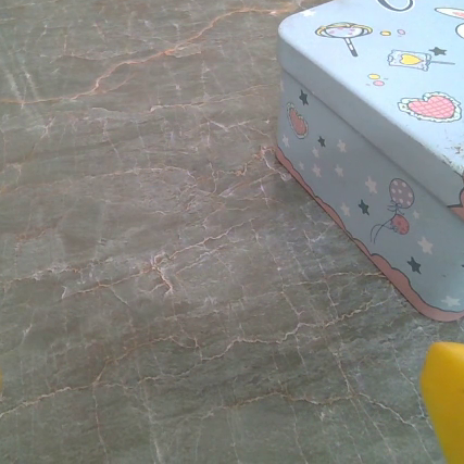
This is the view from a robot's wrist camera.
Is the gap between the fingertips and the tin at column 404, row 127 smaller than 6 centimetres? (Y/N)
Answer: N
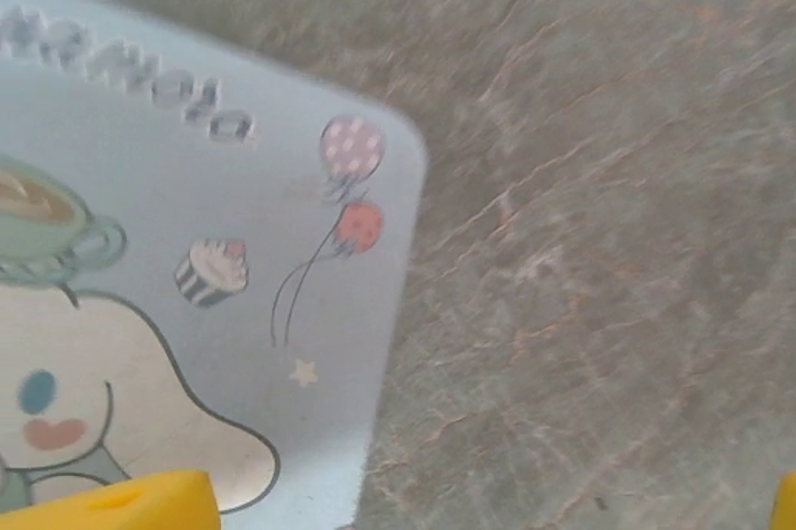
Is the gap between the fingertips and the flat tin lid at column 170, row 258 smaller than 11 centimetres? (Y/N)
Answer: Y
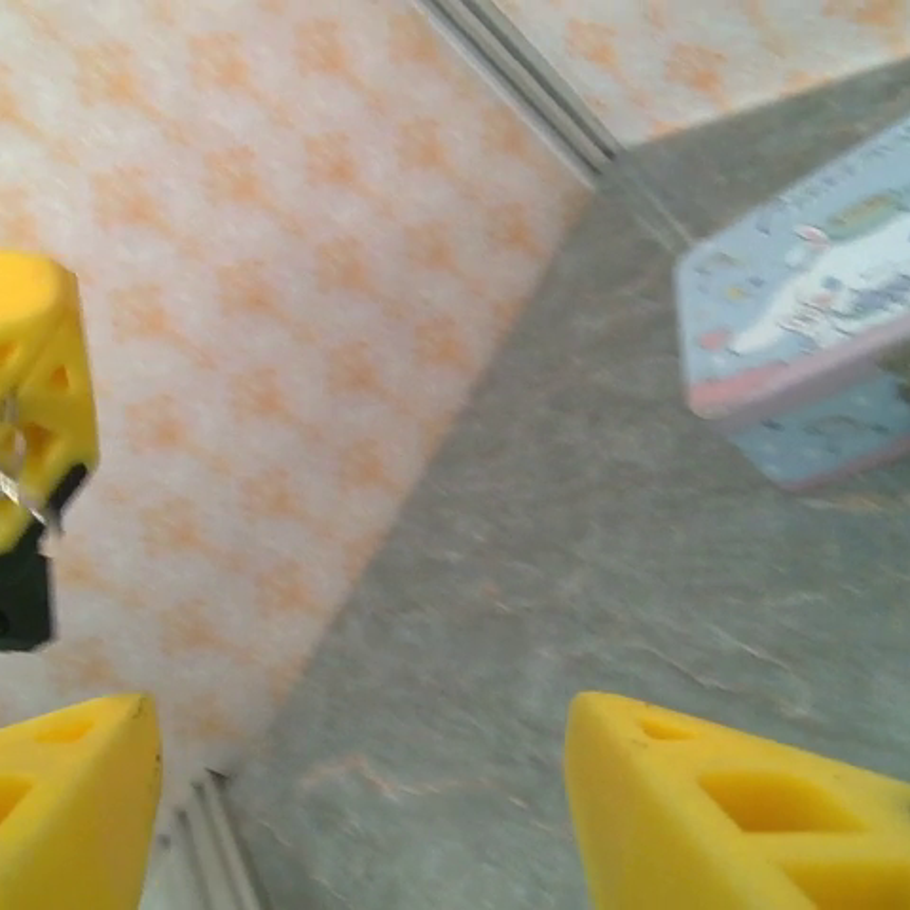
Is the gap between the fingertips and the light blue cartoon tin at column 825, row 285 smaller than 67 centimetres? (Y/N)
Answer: Y
